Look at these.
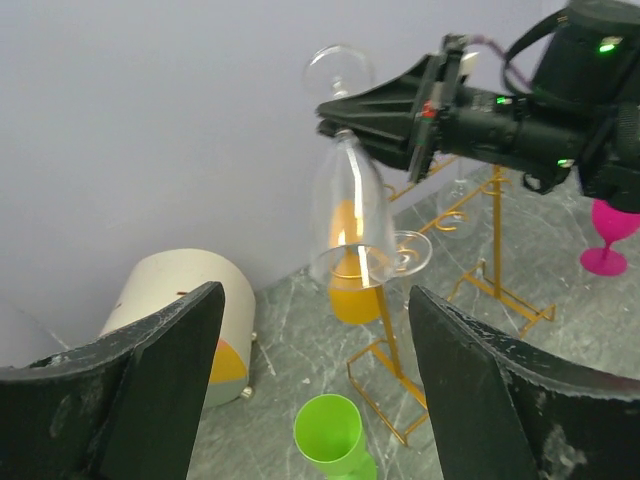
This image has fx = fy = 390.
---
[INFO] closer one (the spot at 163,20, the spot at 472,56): The spot at 472,56.
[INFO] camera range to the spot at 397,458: 22.7 inches.
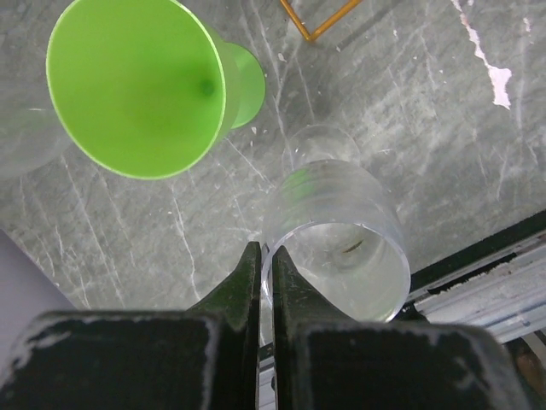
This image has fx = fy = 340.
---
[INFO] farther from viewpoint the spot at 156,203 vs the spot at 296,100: The spot at 156,203.
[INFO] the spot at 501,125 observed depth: 11.3 inches.
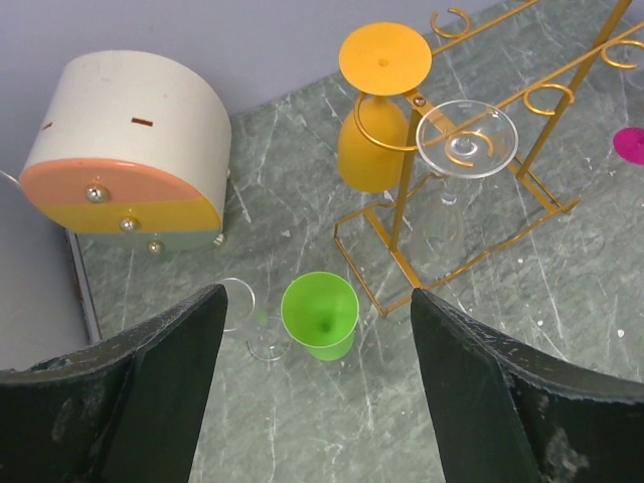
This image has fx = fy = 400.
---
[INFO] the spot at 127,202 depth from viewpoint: 18.9 inches.
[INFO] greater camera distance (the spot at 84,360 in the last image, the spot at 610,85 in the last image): The spot at 610,85 in the last image.
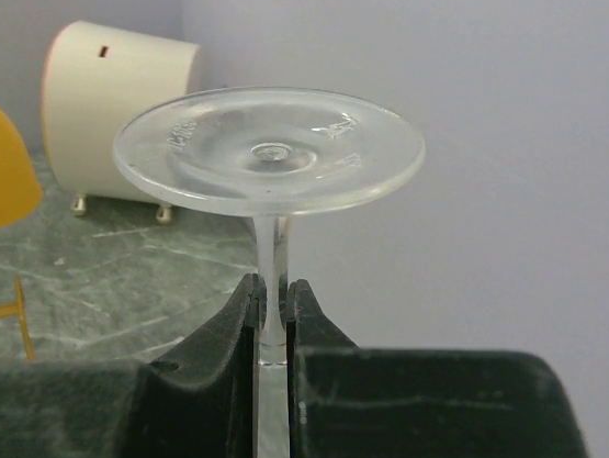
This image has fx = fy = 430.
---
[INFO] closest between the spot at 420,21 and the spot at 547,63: The spot at 547,63.
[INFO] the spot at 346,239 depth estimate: 18.5 inches.
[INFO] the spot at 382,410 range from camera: 1.2 inches.
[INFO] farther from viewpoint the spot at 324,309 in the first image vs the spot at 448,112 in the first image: The spot at 324,309 in the first image.
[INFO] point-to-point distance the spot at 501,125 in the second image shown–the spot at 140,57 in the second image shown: 11.5 inches.
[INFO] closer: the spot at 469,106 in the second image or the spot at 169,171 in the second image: The spot at 169,171 in the second image.
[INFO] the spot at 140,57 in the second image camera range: 7.7 inches.
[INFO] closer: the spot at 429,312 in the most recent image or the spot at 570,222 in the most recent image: The spot at 570,222 in the most recent image.
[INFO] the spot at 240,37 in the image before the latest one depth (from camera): 24.3 inches.
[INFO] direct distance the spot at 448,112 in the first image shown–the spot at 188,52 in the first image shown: 18.3 inches.
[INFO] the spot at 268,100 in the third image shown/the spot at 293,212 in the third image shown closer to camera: The spot at 293,212 in the third image shown.
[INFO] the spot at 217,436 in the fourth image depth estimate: 2.6 inches.
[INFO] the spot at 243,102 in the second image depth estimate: 11.8 inches.
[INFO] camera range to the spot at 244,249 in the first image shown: 32.9 inches.
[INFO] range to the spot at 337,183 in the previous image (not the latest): 26.3 inches.
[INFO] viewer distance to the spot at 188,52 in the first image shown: 23.4 inches.
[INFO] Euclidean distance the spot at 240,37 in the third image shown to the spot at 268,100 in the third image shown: 5.8 inches.
